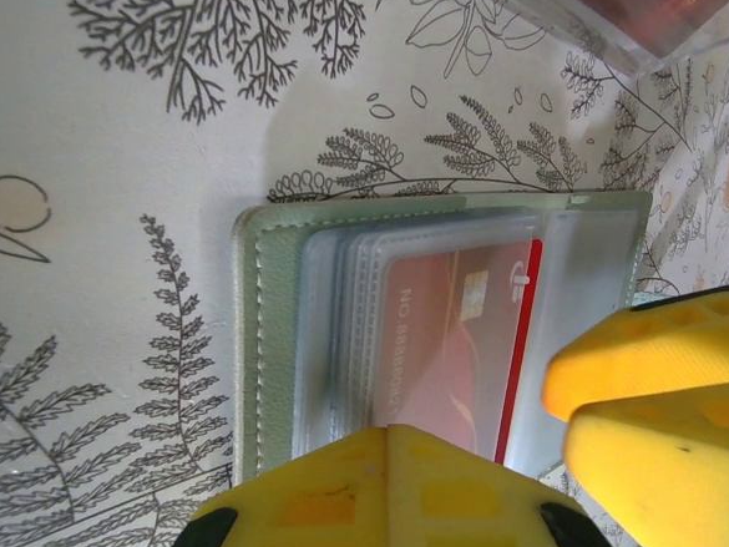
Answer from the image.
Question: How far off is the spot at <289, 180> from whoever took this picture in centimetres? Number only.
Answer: 8.6

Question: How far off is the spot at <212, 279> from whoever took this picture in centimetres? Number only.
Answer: 8.2

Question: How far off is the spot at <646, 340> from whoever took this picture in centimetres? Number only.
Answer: 11.9

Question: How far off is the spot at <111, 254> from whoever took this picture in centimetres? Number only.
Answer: 7.1

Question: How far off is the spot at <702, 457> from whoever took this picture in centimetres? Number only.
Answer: 8.0

